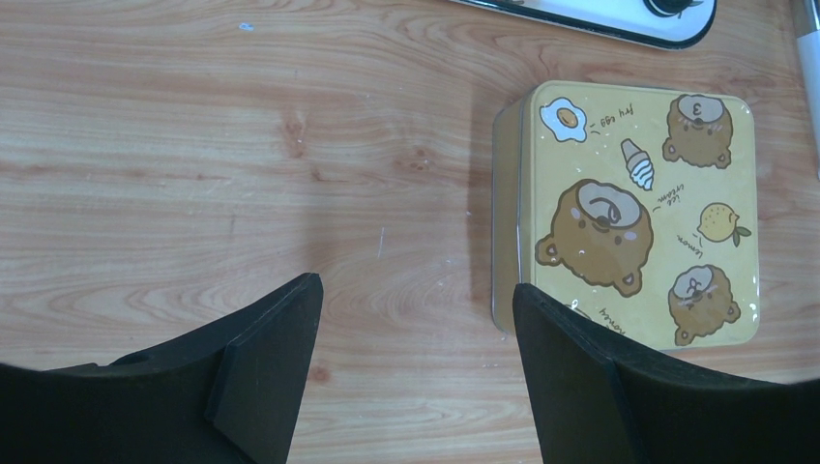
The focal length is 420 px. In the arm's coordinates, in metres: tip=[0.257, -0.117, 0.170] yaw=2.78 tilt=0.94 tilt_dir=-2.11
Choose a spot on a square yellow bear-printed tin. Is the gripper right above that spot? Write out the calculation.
Square yellow bear-printed tin: at (625, 184)
Where the gripper would land: (366, 271)
Offset right in the picture ≈ 0.166 m
Offset up in the picture ≈ 0.063 m
Picture right, in the arm's axes = (cos(yaw), sin(yaw)) = (cos(2.78), sin(2.78)) = (-0.935, 0.354)
Picture up, in the arm's axes = (-sin(yaw), cos(yaw)) = (-0.354, -0.935)
Move = offset right · picture right + offset up · picture up = 0.166 · (-0.935, 0.354) + 0.063 · (-0.354, -0.935) = (-0.178, 0.000) m
Target = tip + move = (0.257, -0.117) + (-0.178, 0.000) = (0.079, -0.117) m
Distance to move = √((-0.178)² + 0.000²) = 0.178 m
Lined up (within 0.02 m)? 0.178 ≥ 0.02, so no
